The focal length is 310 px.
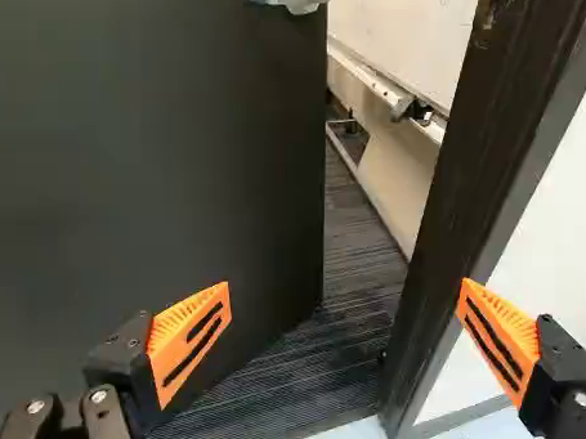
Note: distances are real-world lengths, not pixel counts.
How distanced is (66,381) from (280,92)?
2.419 feet

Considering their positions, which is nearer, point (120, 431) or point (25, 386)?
point (120, 431)

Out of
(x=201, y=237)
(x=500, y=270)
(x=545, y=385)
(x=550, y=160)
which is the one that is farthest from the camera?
(x=201, y=237)

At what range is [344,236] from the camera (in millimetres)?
1512

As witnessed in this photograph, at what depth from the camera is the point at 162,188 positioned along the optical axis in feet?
1.961

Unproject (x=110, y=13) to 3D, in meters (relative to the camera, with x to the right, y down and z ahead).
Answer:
(-0.233, -0.267, 0.429)

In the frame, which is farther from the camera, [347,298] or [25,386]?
[347,298]

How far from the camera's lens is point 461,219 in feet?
1.245

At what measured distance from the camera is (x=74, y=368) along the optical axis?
2.266ft

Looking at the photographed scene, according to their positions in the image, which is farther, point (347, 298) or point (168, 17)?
point (347, 298)

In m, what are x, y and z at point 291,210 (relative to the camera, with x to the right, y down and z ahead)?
(-0.002, -0.025, 0.828)

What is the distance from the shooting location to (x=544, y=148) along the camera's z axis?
27.3 centimetres

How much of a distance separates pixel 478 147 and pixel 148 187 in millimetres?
530

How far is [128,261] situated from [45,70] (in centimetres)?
34.4

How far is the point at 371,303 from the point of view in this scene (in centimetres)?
120.3

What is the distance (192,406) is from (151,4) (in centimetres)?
101.2

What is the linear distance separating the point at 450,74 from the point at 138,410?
0.974 meters

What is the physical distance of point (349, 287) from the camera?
1269 mm

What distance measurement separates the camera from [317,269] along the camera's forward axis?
3.474 ft

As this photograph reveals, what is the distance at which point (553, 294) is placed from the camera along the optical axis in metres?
0.497

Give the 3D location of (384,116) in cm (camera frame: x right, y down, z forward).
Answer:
(47.8, -54.3, 156.0)

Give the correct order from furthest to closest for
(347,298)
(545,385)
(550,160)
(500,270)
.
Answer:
1. (347,298)
2. (500,270)
3. (550,160)
4. (545,385)

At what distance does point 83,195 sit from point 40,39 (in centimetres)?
22.4
